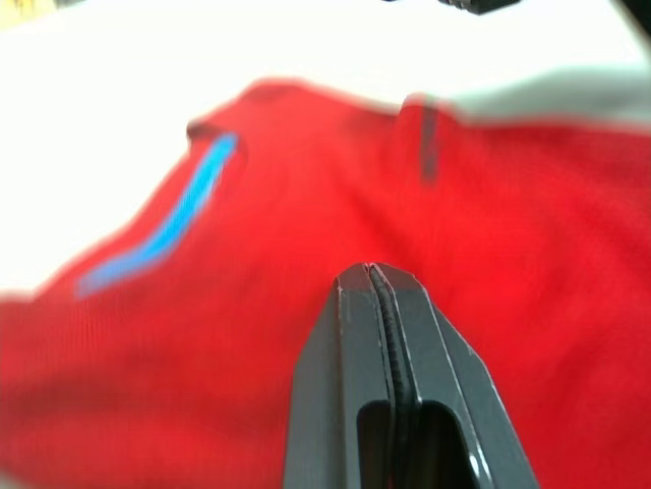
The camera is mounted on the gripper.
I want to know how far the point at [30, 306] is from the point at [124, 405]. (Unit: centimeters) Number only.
5.2
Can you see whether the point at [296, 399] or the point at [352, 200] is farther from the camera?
point at [352, 200]
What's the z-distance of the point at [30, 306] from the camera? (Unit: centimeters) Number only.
11.4
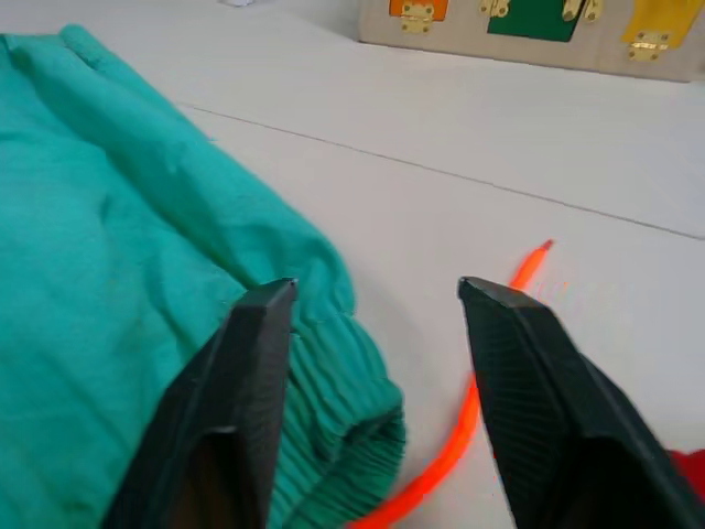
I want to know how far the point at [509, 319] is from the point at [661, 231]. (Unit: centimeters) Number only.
16.0
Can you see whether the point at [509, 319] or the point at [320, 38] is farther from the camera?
point at [320, 38]
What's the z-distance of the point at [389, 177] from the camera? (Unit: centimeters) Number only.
21.8
